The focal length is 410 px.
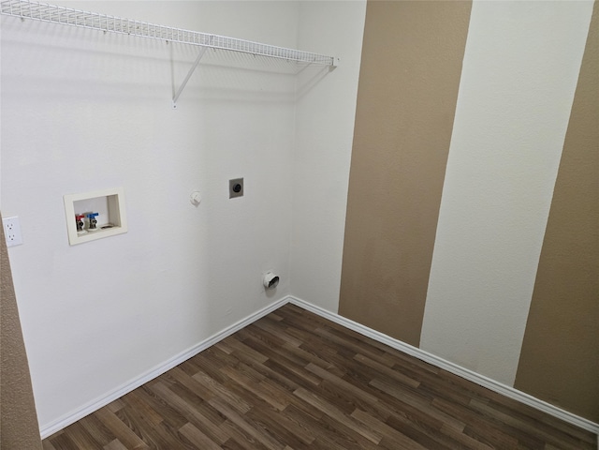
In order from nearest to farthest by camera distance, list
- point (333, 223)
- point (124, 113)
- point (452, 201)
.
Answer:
1. point (124, 113)
2. point (452, 201)
3. point (333, 223)

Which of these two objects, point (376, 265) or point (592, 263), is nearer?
point (592, 263)

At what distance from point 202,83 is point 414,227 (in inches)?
60.2

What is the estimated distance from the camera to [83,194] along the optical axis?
1.89m

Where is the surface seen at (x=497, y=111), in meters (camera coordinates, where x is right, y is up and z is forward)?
(1.05, 0.60, 2.14)

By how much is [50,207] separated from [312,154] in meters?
1.73

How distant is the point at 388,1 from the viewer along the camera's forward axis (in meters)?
2.40

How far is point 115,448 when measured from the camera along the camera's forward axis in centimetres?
193

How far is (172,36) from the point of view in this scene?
6.61 feet

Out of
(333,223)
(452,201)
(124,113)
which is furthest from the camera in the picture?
(333,223)

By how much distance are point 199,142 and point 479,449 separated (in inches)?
86.4

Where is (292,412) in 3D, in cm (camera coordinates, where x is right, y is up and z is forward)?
(-4, -102, 221)

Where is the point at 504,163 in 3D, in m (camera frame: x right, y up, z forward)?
(1.10, 0.33, 2.18)

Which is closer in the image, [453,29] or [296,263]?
[453,29]

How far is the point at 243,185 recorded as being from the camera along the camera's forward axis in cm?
272

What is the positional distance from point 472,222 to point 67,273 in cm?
214

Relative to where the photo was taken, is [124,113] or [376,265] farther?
[376,265]

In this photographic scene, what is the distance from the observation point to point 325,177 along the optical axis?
293 cm

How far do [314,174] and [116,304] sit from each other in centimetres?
157

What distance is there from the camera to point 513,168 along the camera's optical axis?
215cm

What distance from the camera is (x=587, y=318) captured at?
2078 mm

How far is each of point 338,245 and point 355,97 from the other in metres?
1.04

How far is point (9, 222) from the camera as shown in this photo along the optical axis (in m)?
1.67
